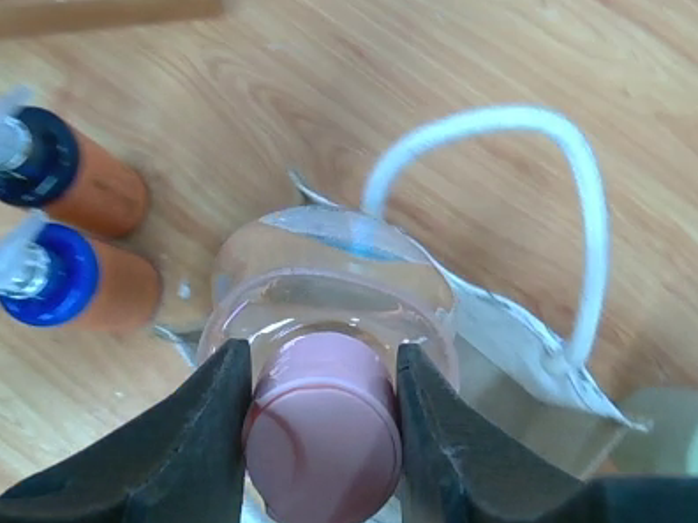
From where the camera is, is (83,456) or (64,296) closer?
(83,456)

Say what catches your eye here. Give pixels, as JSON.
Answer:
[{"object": "clear bottle", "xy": [323, 296]}]

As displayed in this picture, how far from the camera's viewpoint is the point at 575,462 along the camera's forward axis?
341 millimetres

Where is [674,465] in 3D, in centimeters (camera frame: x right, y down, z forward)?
(17.9, 11.2, 37.2)

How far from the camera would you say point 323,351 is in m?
0.133

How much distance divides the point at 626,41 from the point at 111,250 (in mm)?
395

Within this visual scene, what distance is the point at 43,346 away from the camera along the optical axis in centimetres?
49.0

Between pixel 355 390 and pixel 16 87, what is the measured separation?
48.8cm

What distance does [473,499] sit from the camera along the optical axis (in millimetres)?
65

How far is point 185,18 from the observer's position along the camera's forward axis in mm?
510

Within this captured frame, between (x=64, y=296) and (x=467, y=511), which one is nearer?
(x=467, y=511)

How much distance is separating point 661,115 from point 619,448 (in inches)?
9.59

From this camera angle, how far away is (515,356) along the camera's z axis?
0.421 m

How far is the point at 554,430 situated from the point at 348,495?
1.001 ft

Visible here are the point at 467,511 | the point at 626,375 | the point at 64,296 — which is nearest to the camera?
the point at 467,511

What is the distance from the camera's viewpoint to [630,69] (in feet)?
1.660

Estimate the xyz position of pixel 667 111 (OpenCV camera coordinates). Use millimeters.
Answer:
(234, -110, 502)

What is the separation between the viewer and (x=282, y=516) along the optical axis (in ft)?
0.408
